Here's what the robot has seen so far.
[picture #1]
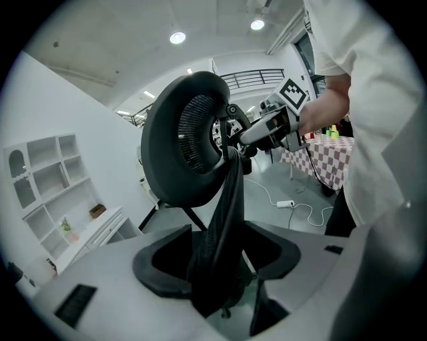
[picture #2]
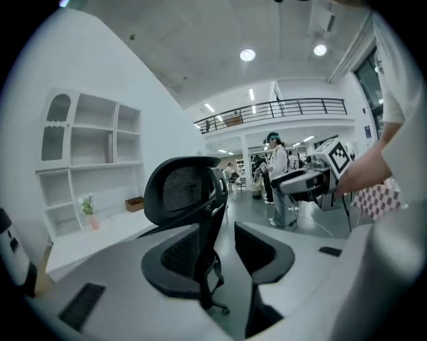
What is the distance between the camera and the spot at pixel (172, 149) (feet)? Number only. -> 4.9
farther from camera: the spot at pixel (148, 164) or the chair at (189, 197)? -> spot at pixel (148, 164)
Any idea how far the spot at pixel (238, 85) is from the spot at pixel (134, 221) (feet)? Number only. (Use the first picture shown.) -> 18.8
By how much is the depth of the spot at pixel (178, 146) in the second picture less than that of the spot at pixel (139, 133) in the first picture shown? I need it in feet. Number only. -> 2.0
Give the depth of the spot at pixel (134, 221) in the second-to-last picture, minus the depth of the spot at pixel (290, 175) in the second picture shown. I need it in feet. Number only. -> 4.0
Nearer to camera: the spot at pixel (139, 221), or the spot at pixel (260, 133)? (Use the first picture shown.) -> spot at pixel (260, 133)
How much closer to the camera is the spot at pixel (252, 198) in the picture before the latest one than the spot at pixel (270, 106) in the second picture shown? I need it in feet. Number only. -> 7.0
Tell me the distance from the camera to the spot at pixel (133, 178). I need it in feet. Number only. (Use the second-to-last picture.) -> 5.8
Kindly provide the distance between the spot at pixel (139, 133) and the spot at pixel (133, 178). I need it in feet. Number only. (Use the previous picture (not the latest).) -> 4.4
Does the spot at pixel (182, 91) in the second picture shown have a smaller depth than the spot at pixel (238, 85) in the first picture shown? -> Nope.
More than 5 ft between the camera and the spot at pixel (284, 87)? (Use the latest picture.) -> Yep.
